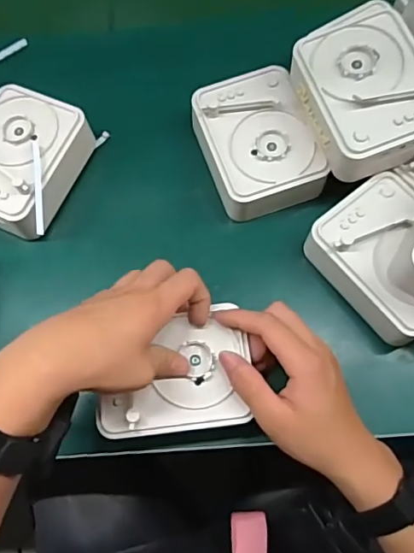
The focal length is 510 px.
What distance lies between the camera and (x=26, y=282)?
47.8 centimetres

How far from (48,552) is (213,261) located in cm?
37.0

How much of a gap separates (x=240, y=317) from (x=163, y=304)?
0.07 metres

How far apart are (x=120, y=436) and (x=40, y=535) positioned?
0.27m

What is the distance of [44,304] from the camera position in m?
0.47

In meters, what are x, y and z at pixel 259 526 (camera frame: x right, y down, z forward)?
(0.051, 0.243, 0.490)

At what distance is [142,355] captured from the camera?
345 mm

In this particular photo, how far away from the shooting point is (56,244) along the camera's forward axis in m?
0.49

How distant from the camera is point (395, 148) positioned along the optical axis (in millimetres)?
419

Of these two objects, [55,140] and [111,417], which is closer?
[111,417]

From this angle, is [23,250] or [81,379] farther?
[23,250]

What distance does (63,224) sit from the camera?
495mm

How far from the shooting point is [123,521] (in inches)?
22.16

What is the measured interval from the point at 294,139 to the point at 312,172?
3.5 centimetres

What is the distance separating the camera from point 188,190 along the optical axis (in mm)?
505

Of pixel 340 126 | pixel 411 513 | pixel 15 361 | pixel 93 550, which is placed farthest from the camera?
pixel 93 550

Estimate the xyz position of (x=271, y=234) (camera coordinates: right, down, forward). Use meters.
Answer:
(0.061, -0.039, 0.487)

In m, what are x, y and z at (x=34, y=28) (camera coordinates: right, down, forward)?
(-0.222, -0.318, 0.658)

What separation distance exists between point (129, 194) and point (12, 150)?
114mm

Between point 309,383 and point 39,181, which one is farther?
point 39,181

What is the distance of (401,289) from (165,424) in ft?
0.72

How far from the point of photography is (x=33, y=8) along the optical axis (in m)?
0.66

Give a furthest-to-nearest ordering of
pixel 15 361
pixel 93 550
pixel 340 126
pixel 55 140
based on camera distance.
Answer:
pixel 93 550, pixel 55 140, pixel 340 126, pixel 15 361
